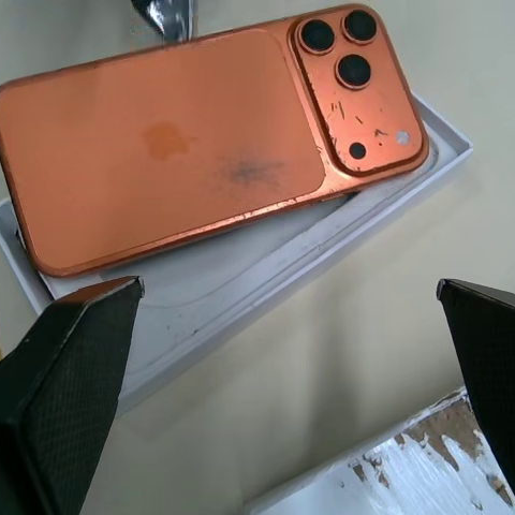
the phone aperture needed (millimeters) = 72
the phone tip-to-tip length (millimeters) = 151
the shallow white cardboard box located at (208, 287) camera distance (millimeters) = 163
